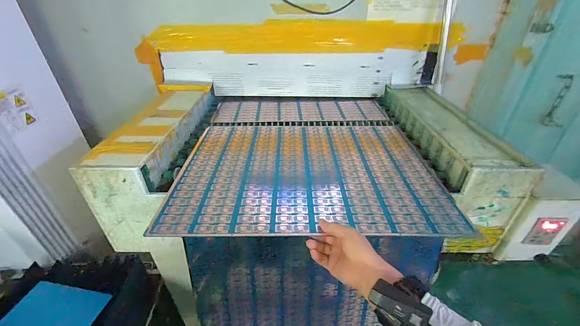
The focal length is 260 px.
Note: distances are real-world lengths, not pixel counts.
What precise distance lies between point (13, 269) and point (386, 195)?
1.117 metres

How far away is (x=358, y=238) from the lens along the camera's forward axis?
0.436 m

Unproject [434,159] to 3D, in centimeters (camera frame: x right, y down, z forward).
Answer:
(39.8, -0.8, 71.5)

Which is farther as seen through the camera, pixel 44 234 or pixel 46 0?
pixel 46 0

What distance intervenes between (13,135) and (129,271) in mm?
484

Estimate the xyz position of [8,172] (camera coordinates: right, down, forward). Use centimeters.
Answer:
(-74.9, 2.6, 69.2)

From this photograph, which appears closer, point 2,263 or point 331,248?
point 331,248

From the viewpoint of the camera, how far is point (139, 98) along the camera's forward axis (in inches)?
45.69

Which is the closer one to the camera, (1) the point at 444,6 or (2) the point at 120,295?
(2) the point at 120,295

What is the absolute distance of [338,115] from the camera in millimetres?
939

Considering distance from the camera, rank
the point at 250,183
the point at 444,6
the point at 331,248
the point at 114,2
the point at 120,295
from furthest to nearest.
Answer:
the point at 114,2 → the point at 444,6 → the point at 120,295 → the point at 250,183 → the point at 331,248

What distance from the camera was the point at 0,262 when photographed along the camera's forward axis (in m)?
0.780

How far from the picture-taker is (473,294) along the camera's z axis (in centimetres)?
78.1

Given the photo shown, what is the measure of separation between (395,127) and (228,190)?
22.79 inches

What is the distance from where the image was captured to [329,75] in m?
1.063

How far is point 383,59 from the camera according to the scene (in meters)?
1.022

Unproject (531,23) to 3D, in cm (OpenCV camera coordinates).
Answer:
(98.6, -57.0, 106.0)

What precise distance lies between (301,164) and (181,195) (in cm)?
28.8

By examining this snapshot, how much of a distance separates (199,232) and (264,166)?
23.6 cm

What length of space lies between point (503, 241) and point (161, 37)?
1.276 m

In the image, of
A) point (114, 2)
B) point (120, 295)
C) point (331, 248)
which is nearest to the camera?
point (331, 248)

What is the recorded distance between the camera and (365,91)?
3.584 feet

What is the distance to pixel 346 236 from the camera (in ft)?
1.442
